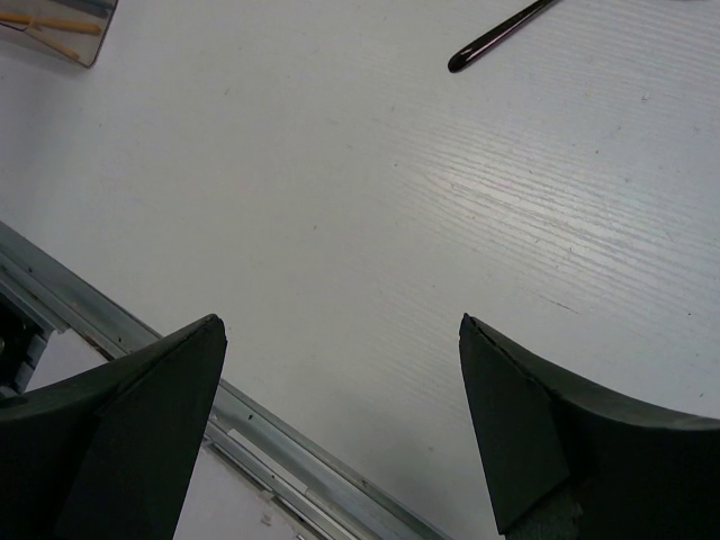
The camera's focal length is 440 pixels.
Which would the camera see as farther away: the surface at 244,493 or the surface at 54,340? the surface at 54,340
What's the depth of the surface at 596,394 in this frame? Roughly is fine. 8cm
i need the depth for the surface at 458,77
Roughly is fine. 29cm
